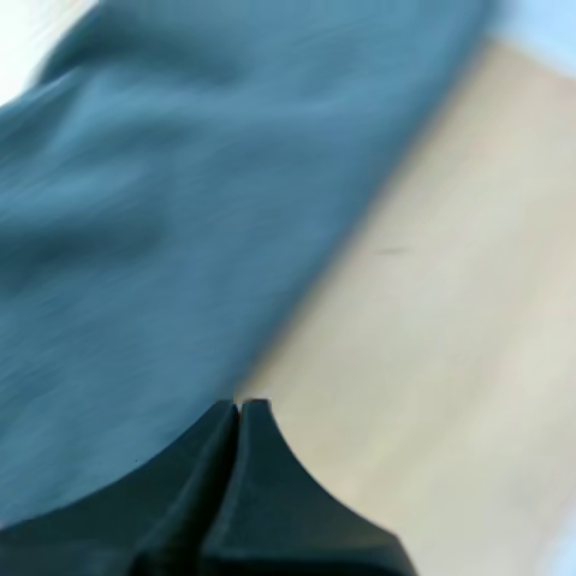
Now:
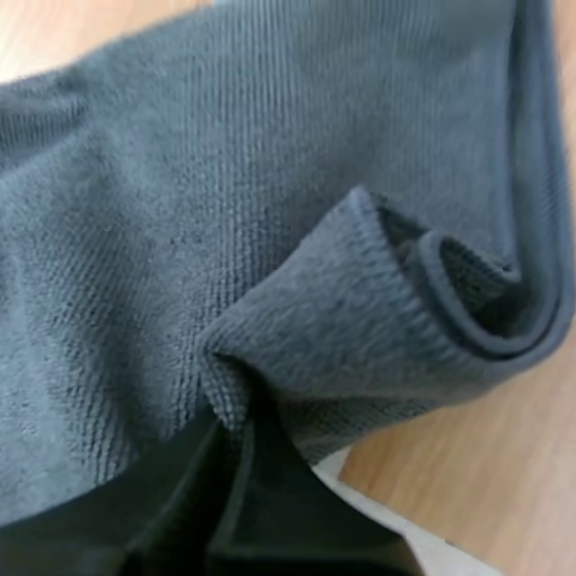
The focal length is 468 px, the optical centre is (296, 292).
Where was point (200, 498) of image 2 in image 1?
on the gripper
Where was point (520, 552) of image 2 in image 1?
out of view
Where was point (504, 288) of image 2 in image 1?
out of view
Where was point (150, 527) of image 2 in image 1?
on the gripper
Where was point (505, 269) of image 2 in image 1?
out of view
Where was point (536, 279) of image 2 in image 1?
out of view
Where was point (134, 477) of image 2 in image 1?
on the gripper
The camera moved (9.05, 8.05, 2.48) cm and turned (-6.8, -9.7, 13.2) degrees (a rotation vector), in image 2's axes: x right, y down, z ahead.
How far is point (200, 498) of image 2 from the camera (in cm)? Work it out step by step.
Match in image 1: it moves with the camera, so can't triangulate
Depth ≈ 7.2 cm
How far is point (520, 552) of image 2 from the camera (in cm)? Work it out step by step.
Match in image 1: out of view, so can't triangulate
Depth ≈ 12.8 cm
